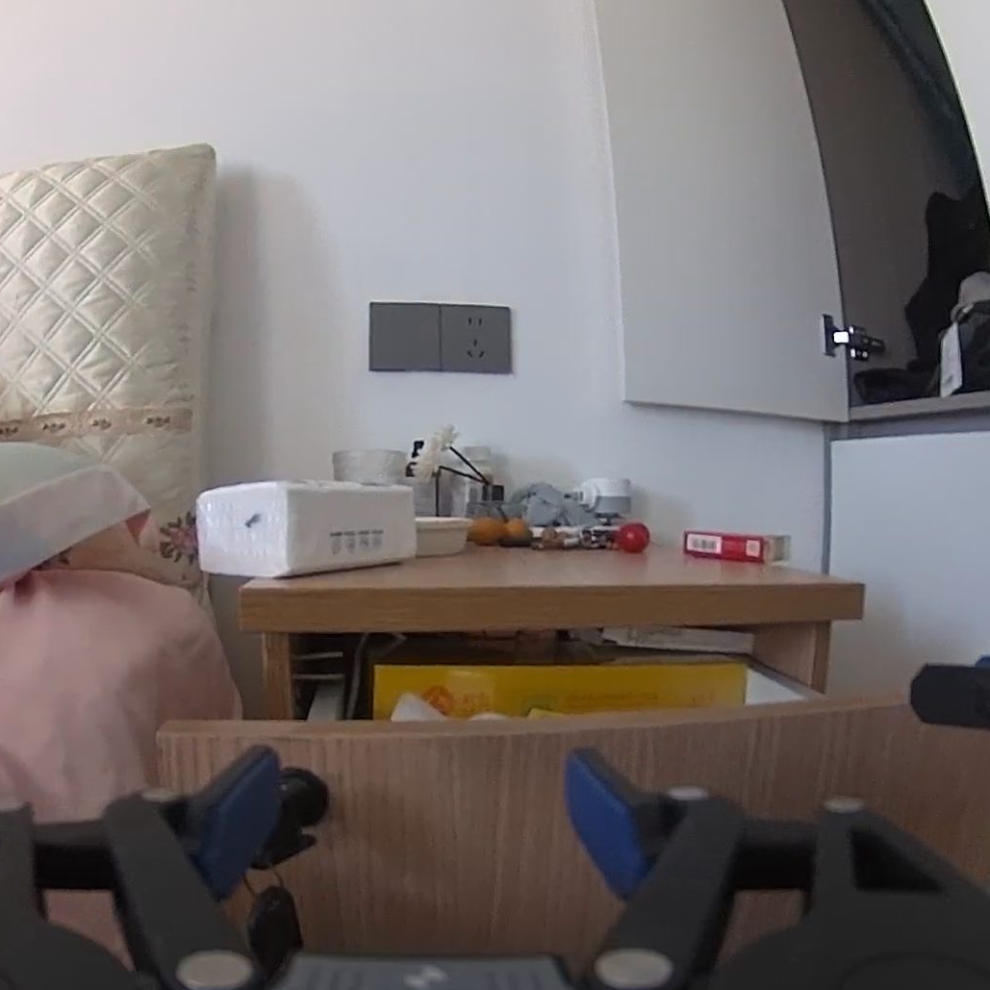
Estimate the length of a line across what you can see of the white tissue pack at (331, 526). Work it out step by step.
True size ~ 15.6 cm
Edges: (196, 533), (415, 522)
Apparent size = sqrt((415 - 196)**2 + (533 - 522)**2) = 219 px
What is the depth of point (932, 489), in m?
0.674
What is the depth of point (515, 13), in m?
0.756
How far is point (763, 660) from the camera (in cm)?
48.7
